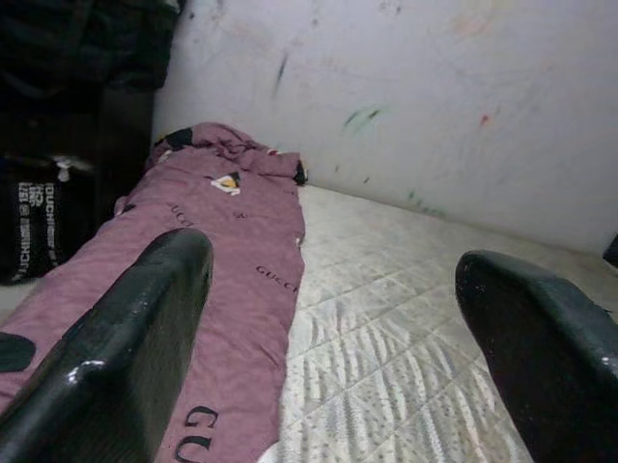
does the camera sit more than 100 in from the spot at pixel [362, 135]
no
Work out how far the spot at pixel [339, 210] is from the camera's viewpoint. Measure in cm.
Around 125.8 cm.
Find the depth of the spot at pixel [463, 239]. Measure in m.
Around 1.337 m.
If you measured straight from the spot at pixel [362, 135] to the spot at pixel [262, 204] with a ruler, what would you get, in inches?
Roughly 19.8 in.
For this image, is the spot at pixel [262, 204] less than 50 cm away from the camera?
no
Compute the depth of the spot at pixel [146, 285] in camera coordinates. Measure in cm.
It's about 7.0 cm away.
